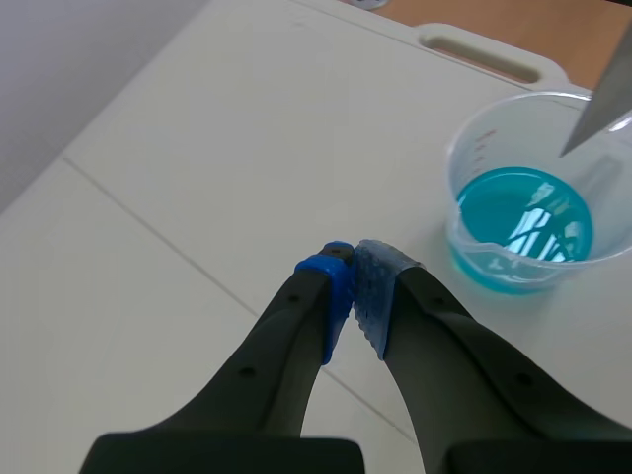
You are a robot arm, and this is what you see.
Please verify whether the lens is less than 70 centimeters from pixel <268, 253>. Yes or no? yes
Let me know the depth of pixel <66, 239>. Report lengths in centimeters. Close to 32.2 centimeters.
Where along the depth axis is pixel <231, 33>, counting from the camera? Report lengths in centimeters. Depth: 37.6 centimeters.
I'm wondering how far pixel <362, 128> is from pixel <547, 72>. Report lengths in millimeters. It comes to 156 millimeters.
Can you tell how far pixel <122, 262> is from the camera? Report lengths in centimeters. About 30.2 centimeters.
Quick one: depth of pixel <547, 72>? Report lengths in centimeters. 30.7 centimeters, roughly.
